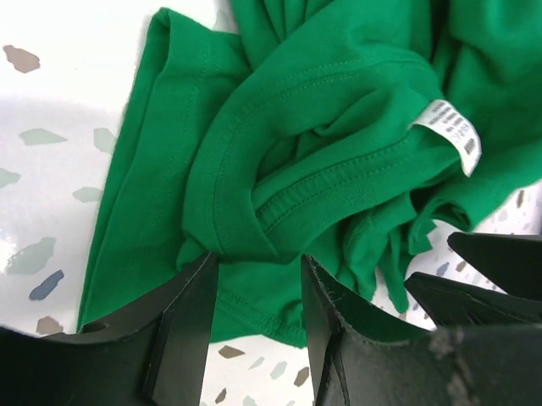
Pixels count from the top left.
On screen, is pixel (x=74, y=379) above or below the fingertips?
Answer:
Below
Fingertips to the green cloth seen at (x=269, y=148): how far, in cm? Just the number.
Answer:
5.3
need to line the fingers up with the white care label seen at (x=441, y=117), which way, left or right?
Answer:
right
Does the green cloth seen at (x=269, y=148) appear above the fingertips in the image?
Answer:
Yep
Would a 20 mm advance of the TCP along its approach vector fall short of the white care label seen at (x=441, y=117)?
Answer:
Yep
